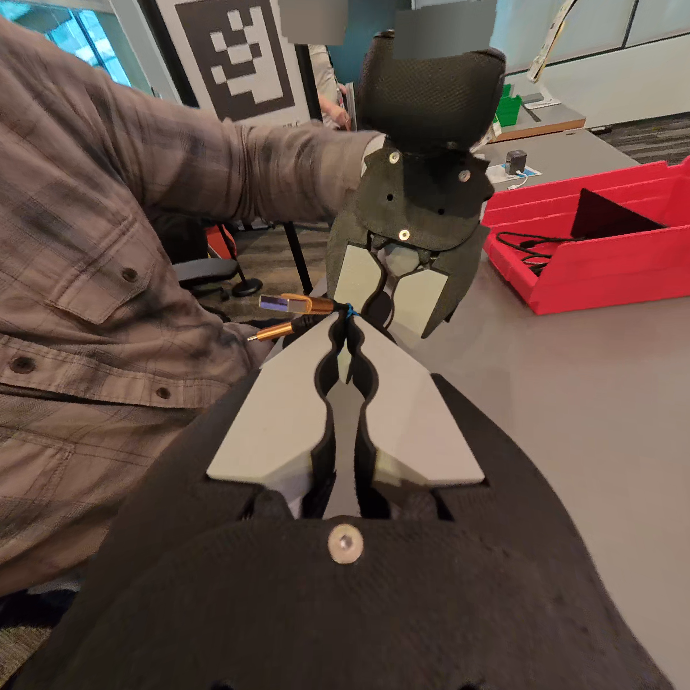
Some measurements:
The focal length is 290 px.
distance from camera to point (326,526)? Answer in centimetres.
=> Roughly 5.2 centimetres.
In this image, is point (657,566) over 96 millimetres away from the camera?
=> Yes.
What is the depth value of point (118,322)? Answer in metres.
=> Roughly 0.270 metres.
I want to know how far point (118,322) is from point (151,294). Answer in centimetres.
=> Roughly 4.4 centimetres.
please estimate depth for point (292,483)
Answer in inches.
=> Roughly 2.7 inches.
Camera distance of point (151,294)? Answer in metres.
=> Roughly 0.299 metres.
